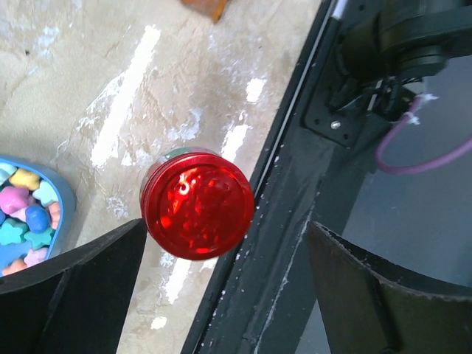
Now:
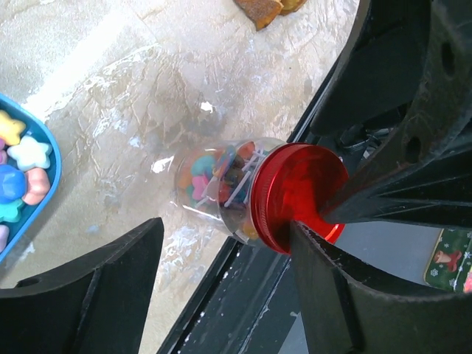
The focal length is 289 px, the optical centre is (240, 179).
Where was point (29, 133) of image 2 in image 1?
[43, 178]
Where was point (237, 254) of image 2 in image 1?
[245, 236]
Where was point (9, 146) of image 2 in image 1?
[32, 191]
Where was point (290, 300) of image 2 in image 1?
[311, 270]
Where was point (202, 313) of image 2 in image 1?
[223, 291]
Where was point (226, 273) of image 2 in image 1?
[238, 254]
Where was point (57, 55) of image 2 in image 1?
[50, 111]
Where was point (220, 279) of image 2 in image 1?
[234, 261]
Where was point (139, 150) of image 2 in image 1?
[132, 167]
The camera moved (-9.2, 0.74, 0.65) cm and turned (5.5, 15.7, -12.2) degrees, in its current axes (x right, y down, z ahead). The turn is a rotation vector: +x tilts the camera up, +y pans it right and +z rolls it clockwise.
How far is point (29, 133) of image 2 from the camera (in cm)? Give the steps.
Match in image 1: (43, 178)
Lens distortion: small
Without the rotation = (43, 178) rotated by (-5.5, -15.7, 12.2) degrees = (-99, 146)
Parallax in x = -99 − 29 = -128 px
Pixels from centre = -99 − 240 = -339 px
Depth = (focal length × move right − pixels from centre × move ahead) ÷ parallax = (289 × (-9.2) − (-339) × 0.65) ÷ (-128) = (-2658.8 − (-220.35)) ÷ (-128) = -2438.45 ÷ (-128) = 19.1 cm
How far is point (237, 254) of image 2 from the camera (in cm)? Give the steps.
Match in image 1: (245, 236)
Lens distortion: small
Without the rotation = (245, 236) rotated by (-5.5, -15.7, 12.2) degrees = (147, 259)
Parallax in x = 147 − 237 = -90 px
Pixels from centre = 147 − 240 = -93 px
Depth = (focal length × move right − pixels from centre × move ahead) ÷ parallax = (289 × (-9.2) − (-93) × 0.65) ÷ (-90) = (-2658.8 − (-60.45)) ÷ (-90) = -2598.35 ÷ (-90) = 28.9 cm
